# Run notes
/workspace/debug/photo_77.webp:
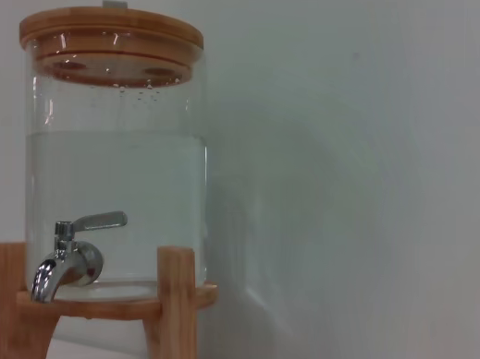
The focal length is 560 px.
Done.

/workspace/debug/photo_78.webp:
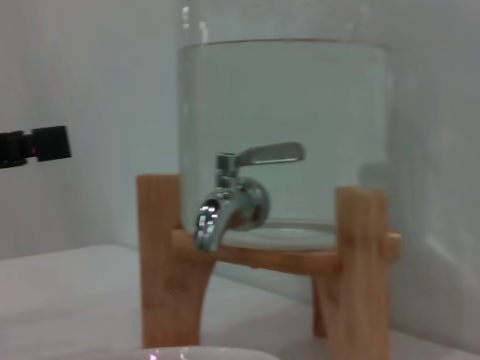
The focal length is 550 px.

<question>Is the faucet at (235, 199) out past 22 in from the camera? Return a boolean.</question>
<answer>False</answer>
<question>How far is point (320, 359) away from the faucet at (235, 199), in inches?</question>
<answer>Close to 7.4 in.</answer>
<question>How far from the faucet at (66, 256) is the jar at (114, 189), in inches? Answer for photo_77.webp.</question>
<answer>About 2.4 in apart.</answer>
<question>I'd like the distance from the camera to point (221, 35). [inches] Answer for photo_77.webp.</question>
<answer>Somewhere near 23.5 in.</answer>
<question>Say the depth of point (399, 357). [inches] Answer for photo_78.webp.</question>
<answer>I'd estimate 17.4 in.</answer>
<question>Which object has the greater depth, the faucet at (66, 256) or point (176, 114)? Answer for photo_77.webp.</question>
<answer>Point (176, 114) sits farther back.</answer>
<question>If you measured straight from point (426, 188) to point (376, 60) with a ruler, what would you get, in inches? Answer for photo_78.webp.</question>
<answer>Somewhere around 6.3 in.</answer>
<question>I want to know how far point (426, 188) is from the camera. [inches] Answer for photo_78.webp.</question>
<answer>Maybe 18.4 in.</answer>
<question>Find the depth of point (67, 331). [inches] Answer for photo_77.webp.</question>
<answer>Around 28.9 in.</answer>
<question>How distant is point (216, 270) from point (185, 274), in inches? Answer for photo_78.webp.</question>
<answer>My estimate is 10.3 in.</answer>
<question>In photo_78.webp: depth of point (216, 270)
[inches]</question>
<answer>Point (216, 270) sits about 26.6 in away.</answer>
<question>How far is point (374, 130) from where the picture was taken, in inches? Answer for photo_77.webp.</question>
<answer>Point (374, 130) sits about 19.7 in away.</answer>
